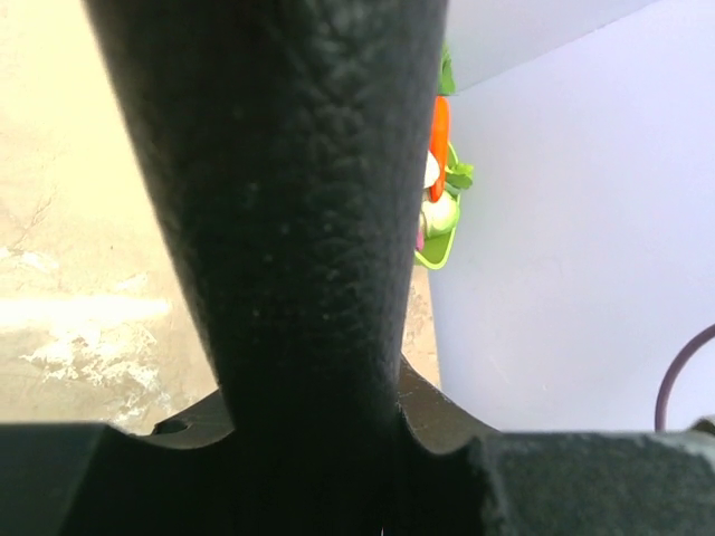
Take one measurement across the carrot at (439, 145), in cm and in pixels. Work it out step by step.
Real size ≈ 17.1 cm
Opposite edges: (437, 200), (441, 96)
Size in the image = √((441 - 437)² + (200 - 96)²) = 104 px
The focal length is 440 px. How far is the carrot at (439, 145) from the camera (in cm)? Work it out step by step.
Distance from the camera = focal length · real size / size in the image = 440 · 17.1 / 104 = 72.3 cm
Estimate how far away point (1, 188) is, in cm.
33.9
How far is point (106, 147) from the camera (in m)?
0.405
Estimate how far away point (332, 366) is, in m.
0.075
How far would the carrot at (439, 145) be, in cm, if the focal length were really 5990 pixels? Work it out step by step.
Distance from the camera = focal length · real size / size in the image = 5990 · 17.1 / 104 = 984.9 cm
